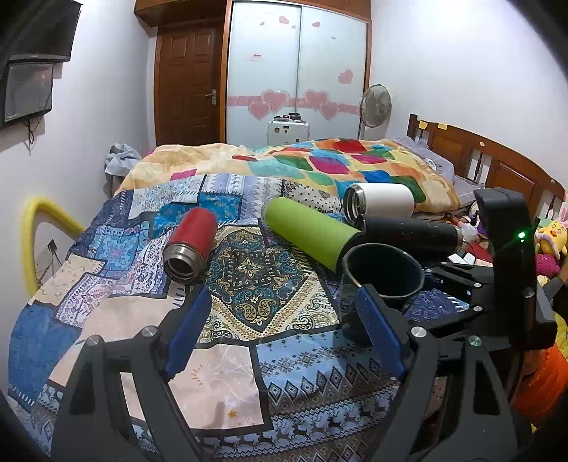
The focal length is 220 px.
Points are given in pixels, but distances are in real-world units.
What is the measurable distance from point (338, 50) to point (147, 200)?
2334 millimetres

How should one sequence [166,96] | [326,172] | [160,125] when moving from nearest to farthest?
[326,172] → [166,96] → [160,125]

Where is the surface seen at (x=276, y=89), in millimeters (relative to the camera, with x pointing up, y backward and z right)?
(1379, -1839, -82)

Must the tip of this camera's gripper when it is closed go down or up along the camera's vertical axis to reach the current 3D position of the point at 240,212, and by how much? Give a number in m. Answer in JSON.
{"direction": "up", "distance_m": 0.077}

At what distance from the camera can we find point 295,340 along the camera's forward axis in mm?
195

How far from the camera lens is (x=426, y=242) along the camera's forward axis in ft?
0.96

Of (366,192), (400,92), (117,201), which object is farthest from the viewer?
(400,92)

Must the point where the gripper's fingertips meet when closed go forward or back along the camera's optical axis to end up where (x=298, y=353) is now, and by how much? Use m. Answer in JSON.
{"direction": "forward", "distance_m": 0.052}

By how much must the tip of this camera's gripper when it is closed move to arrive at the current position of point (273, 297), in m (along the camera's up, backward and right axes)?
(-0.046, -0.119, -0.013)

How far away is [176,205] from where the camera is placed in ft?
1.75

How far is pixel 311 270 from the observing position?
294mm

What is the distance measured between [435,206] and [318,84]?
5.794 ft

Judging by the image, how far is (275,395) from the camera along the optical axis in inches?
5.55

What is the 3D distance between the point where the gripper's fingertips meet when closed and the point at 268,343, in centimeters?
10.2

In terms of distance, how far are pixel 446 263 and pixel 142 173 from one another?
0.84 meters

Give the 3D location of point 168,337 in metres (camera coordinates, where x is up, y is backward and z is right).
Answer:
(-0.041, -0.067, -0.044)

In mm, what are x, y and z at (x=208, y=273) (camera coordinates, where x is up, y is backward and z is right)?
(-61, -285, -105)

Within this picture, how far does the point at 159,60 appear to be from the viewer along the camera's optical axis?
173.6 cm

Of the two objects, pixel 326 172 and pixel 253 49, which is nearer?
pixel 326 172

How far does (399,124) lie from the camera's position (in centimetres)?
164.7

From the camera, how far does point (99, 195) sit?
3.945 feet

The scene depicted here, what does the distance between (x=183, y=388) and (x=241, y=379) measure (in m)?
0.05

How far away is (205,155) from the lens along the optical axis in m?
0.83

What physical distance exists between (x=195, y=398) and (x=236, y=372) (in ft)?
0.15

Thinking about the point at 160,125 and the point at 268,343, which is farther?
the point at 160,125

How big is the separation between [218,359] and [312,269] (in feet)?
0.57

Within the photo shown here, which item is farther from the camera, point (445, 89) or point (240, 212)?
point (445, 89)
